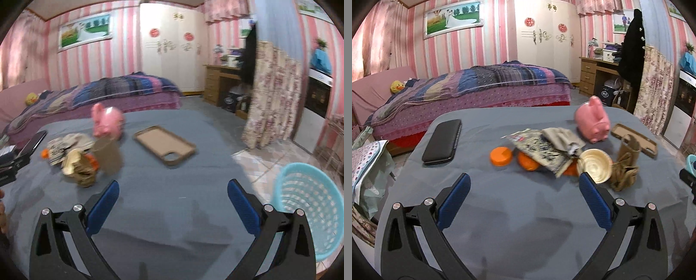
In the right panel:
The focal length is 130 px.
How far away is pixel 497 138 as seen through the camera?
0.952 ft

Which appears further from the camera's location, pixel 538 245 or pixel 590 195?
pixel 538 245

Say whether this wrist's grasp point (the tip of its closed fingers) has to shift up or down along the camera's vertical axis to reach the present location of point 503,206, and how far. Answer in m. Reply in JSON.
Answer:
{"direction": "down", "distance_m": 0.060}

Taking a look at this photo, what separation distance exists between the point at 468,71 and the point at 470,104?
945mm

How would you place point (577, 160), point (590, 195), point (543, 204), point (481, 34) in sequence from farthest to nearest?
1. point (481, 34)
2. point (577, 160)
3. point (543, 204)
4. point (590, 195)

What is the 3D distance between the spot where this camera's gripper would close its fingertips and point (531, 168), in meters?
0.081

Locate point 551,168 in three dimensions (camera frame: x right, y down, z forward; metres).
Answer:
(0.040, 0.045, 0.185)

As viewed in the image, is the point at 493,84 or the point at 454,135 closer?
the point at 454,135

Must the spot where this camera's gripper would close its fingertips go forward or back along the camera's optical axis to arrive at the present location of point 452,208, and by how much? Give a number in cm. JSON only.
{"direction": "back", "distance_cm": 6.0}

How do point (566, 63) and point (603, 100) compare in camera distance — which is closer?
point (603, 100)

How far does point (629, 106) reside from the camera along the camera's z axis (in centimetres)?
141.9

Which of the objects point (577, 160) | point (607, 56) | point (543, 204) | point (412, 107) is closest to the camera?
point (543, 204)

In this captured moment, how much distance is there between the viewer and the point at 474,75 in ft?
3.484

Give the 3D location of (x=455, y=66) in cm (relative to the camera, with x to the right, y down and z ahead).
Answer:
(-145.8, -150.0, 227.2)

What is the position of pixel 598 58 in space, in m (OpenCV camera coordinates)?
(1.447, -1.521, 1.941)

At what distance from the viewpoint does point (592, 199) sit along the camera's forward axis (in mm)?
79

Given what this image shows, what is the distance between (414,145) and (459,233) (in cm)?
124.8

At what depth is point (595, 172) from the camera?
0.191 metres

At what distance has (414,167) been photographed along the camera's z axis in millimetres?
214

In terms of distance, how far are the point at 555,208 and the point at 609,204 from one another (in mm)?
111

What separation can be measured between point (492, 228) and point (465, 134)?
235 mm

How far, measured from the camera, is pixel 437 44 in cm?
182.4

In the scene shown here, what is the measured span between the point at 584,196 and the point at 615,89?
2303mm

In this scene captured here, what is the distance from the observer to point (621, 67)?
1230 millimetres

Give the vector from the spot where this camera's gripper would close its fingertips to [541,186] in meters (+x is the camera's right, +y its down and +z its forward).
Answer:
(0.027, 0.039, 0.059)

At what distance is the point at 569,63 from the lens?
2519mm

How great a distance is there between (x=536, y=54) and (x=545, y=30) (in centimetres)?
58.6
